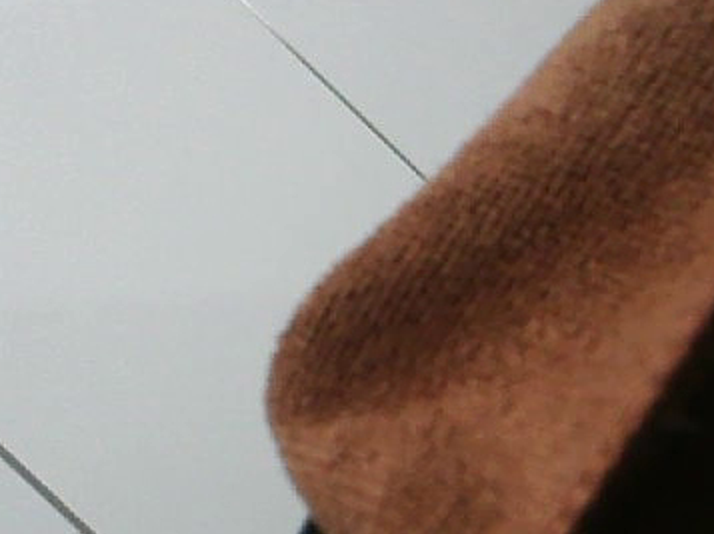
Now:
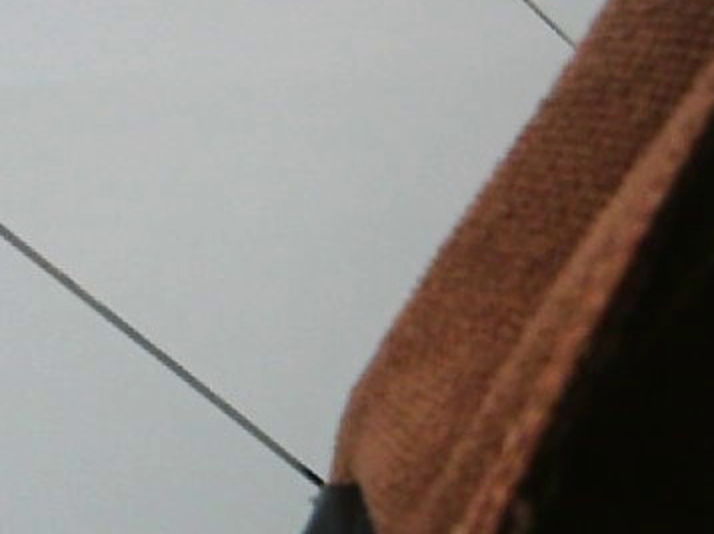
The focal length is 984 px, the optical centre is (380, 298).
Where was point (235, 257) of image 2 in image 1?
[172, 482]
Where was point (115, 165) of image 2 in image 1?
[67, 393]
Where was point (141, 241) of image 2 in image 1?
[85, 464]
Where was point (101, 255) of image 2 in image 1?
[46, 476]
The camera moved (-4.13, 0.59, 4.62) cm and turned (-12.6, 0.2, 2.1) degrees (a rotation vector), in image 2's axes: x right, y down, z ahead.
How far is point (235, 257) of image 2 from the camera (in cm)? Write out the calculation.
Same point in image 1: (172, 482)
Lens distortion: small
Corrected for the turn = (172, 482) rotated by (12.6, -0.2, -2.1) degrees = (175, 271)
Disparity in x = 175 − 235 = -60 px
Pixels from centre = 175 − 380 = -205 px
Depth = (focal length × move right − pixels from centre × move ahead) ÷ disparity = (984 × (-4.13) − (-205) × 4.62) ÷ (-60) = (-4063.92 − (-947.1)) ÷ (-60) = -3116.82 ÷ (-60) = 51.9 cm
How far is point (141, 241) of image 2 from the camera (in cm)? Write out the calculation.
Same point in image 1: (85, 464)
Lens distortion: small
Corrected for the turn = (85, 464) rotated by (12.6, -0.2, -2.1) degrees = (88, 257)
Disparity in x = 88 − 141 = -53 px
Pixels from centre = 88 − 380 = -292 px
Depth = (focal length × move right − pixels from centre × move ahead) ÷ disparity = (984 × (-4.13) − (-292) × 4.62) ÷ (-53) = (-4063.92 − (-1349.04)) ÷ (-53) = -2714.88 ÷ (-53) = 51.2 cm
